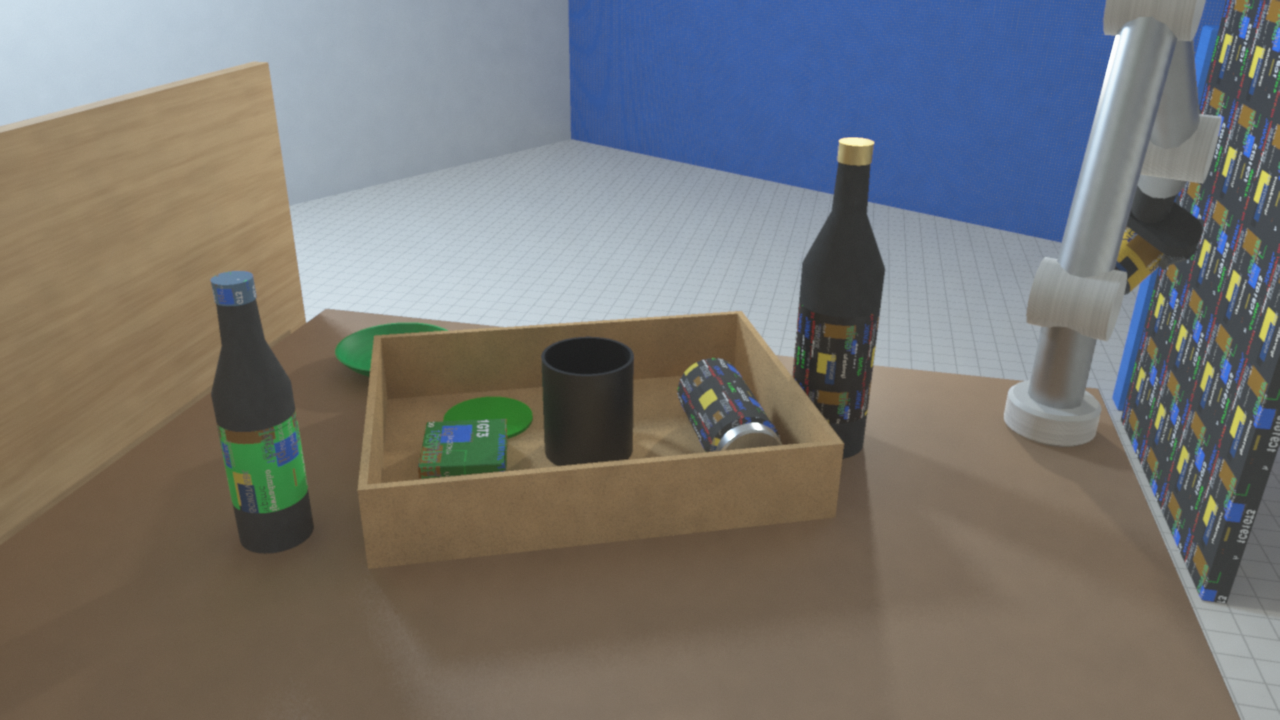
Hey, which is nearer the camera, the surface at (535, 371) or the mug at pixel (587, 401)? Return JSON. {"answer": "mug at pixel (587, 401)"}
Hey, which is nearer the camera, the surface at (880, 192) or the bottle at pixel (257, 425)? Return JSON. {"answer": "bottle at pixel (257, 425)"}
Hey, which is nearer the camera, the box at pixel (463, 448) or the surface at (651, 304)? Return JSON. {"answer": "box at pixel (463, 448)"}
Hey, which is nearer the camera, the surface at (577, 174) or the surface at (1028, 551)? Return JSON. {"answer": "surface at (1028, 551)"}
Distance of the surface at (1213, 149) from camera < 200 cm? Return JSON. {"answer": true}
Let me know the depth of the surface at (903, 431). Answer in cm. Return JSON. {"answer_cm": 100.6}
